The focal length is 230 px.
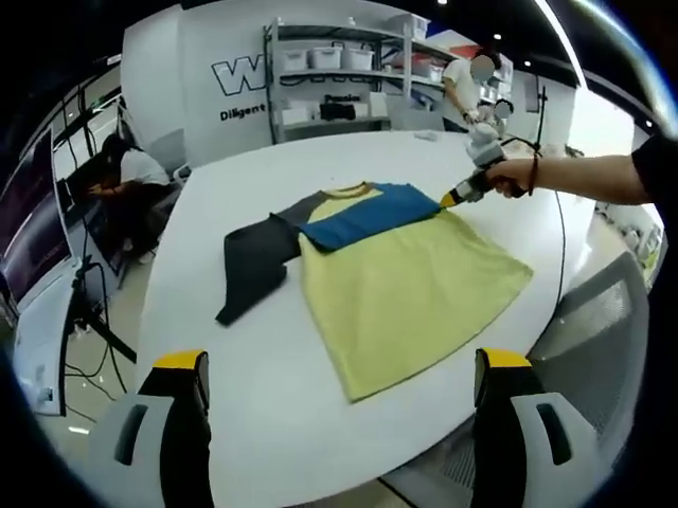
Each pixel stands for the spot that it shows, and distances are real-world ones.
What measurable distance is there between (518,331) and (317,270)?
0.31 meters

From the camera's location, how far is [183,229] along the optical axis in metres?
0.44

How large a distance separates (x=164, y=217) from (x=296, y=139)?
5.343 ft

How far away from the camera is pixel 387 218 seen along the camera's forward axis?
0.43m

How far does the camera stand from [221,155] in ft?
6.95

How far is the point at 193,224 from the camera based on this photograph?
450 mm

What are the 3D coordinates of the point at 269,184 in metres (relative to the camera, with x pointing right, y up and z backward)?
(-0.210, 0.197, -0.590)

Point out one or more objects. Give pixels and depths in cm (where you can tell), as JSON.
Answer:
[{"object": "grey chair", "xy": [609, 339]}, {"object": "shelves", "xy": [424, 80], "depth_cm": 205.8}, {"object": "dark grey sleeve", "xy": [252, 270], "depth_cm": 31.9}, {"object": "yellow T-shirt", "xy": [413, 291], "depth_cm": 29.3}, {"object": "brown collar", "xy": [344, 192], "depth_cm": 51.9}, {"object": "white table", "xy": [254, 413], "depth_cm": 17.5}]

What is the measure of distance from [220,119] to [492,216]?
2.65 meters

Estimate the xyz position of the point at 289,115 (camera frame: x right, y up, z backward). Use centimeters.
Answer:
(-50.9, 129.6, -177.6)

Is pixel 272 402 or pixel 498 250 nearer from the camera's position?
pixel 272 402

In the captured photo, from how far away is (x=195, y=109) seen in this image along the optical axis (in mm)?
1652

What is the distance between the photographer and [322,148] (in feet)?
2.83

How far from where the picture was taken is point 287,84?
1999 mm

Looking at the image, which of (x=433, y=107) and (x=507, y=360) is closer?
(x=507, y=360)

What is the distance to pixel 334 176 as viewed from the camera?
0.61 metres

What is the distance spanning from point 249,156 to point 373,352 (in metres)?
0.95

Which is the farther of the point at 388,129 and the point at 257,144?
the point at 388,129
